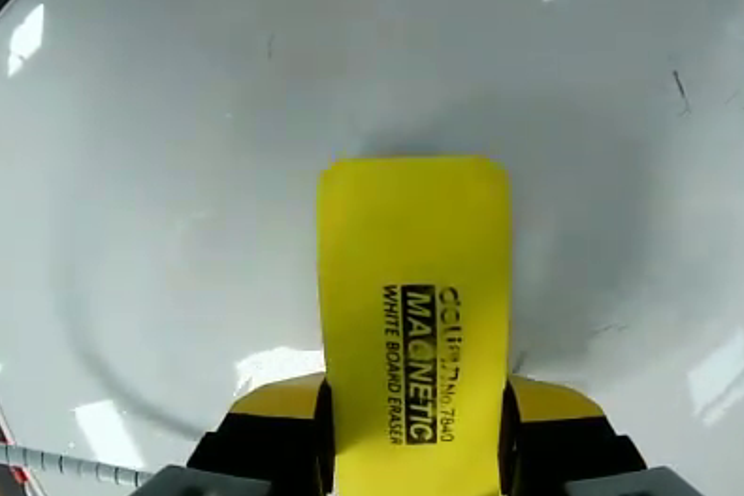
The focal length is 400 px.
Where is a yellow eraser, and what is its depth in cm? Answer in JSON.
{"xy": [413, 229], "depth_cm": 9.2}
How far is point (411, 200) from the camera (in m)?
0.093
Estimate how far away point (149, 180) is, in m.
0.131
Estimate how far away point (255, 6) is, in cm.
13.3
